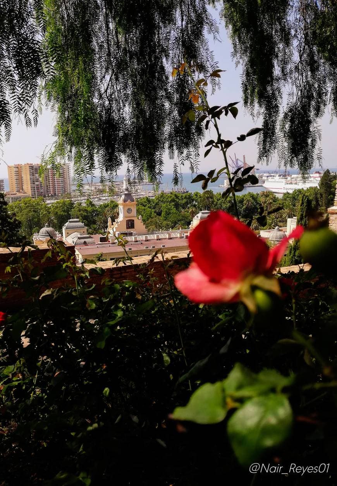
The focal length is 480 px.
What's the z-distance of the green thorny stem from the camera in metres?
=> 1.68 metres
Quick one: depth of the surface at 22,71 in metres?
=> 1.94 metres
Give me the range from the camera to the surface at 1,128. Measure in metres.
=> 1.93 metres
